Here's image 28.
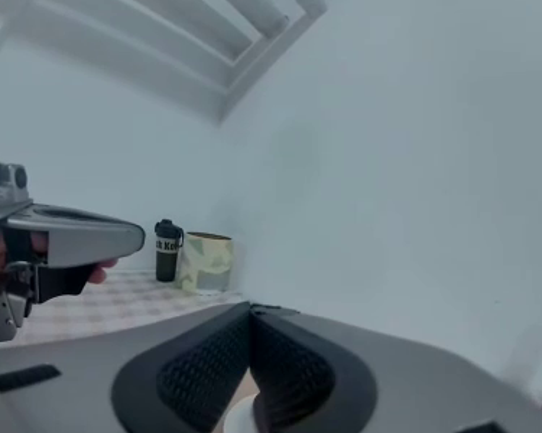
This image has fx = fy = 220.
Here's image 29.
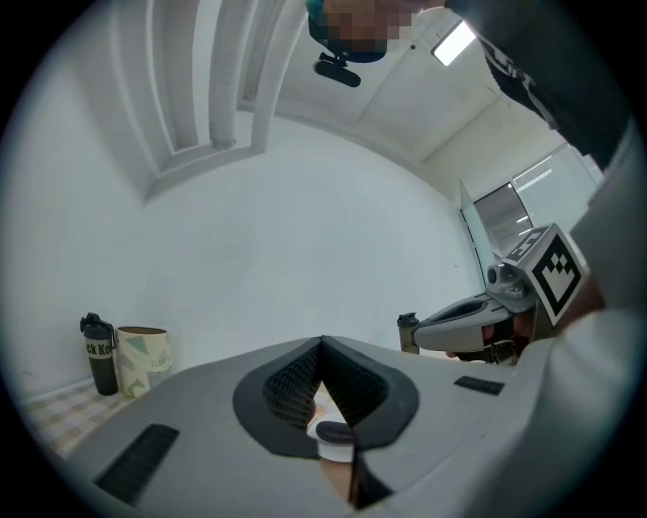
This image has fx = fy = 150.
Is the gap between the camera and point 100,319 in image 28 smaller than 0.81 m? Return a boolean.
True
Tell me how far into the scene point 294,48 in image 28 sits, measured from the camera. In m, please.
0.660 m
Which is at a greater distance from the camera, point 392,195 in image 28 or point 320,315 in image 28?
Point 320,315 in image 28
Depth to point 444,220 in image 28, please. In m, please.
0.393 m
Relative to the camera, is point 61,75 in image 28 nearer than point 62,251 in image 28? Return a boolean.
False
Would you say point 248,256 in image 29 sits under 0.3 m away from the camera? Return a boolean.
False
